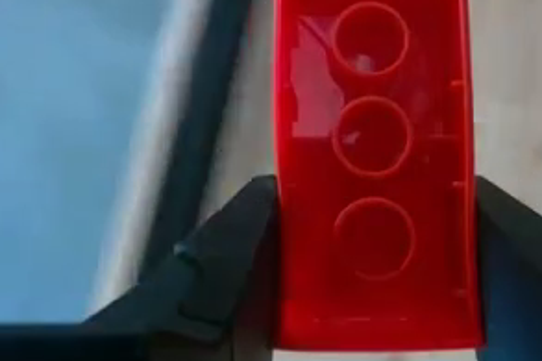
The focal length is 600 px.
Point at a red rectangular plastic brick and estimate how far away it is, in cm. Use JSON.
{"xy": [374, 145], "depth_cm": 9.5}
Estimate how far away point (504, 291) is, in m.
0.08
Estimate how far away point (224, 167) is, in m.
0.26
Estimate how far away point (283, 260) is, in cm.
9.3
